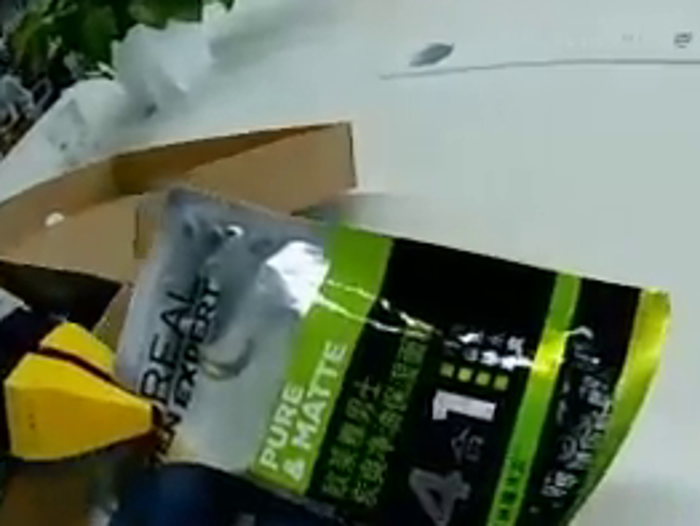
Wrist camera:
- more distant of the small round grey inset located at (x=434, y=54) / pixel (x=113, y=431): The small round grey inset located at (x=434, y=54)
- the small round grey inset located at (x=434, y=54) to pixel (x=220, y=158) straight line: 20.9 cm
- pixel (x=650, y=401) depth value: 17.9 cm
- camera depth of pixel (x=220, y=158): 40.0 cm
- pixel (x=463, y=516) camera depth: 12.7 cm
- pixel (x=305, y=476) distance from viewpoint: 14.4 cm
